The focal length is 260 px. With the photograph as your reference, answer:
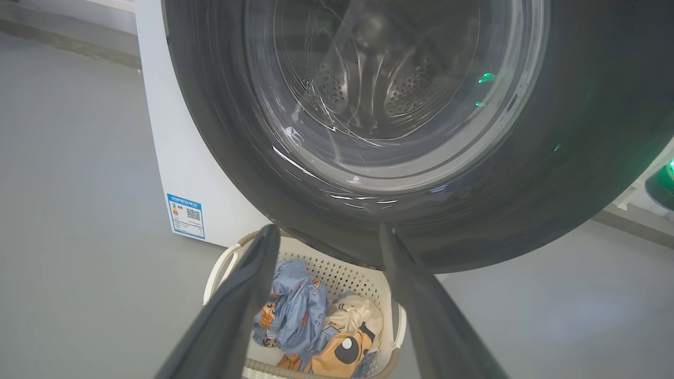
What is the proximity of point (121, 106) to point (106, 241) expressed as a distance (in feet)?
1.959

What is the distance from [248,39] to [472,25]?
267 mm

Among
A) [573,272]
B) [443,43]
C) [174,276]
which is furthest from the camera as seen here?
[573,272]

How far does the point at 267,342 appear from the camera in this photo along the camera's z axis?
434 millimetres

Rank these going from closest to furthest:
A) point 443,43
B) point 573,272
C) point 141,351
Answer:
point 443,43
point 141,351
point 573,272

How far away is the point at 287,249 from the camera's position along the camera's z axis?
1.622 feet

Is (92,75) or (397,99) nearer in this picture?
(397,99)

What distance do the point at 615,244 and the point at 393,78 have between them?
142.0 cm

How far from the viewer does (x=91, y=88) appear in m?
0.895

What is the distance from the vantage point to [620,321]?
73.1 centimetres

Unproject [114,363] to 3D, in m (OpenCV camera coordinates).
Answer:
(-0.327, 0.265, 0.368)

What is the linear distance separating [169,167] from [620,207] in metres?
1.880

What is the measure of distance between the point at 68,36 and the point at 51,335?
1.238 m

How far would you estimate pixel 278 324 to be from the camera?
16.26 inches

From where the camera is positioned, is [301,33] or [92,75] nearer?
[301,33]

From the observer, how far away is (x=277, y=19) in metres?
0.314

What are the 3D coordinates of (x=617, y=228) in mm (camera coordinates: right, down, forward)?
(1372, 211, 1211)

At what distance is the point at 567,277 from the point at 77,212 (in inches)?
53.57

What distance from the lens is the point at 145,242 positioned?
1.728 feet

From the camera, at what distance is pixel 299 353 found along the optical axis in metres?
0.409

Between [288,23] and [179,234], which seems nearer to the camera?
[288,23]

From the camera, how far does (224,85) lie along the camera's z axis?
0.327 metres

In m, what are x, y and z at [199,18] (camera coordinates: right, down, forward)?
(-0.151, -0.185, 0.283)
